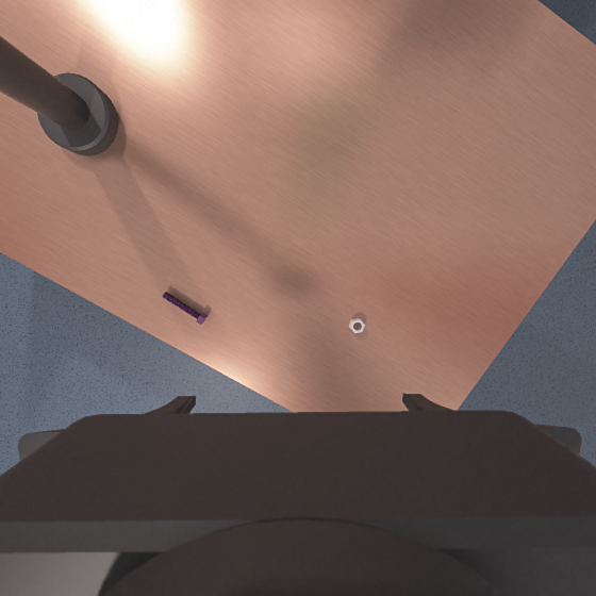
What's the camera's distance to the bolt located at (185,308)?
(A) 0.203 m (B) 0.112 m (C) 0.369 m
C

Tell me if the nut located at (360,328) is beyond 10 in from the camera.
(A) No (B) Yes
B

